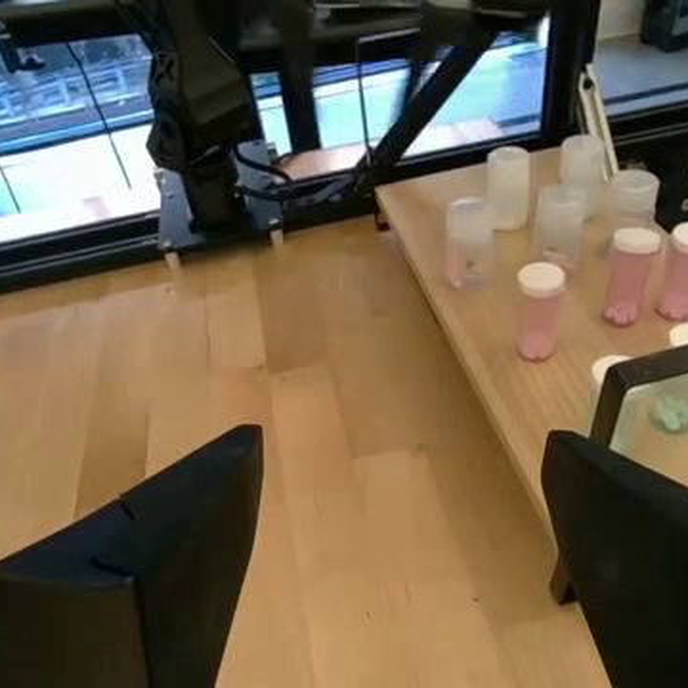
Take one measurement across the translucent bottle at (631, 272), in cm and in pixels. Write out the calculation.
True size ≈ 6.6 cm
Opposite edges: (623, 325), (639, 228)
Apparent size = √((639 - 623)² + (325 - 228)²) = 98 px
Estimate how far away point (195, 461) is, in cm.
8.8
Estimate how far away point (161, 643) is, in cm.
6.4
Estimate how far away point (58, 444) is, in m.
0.463
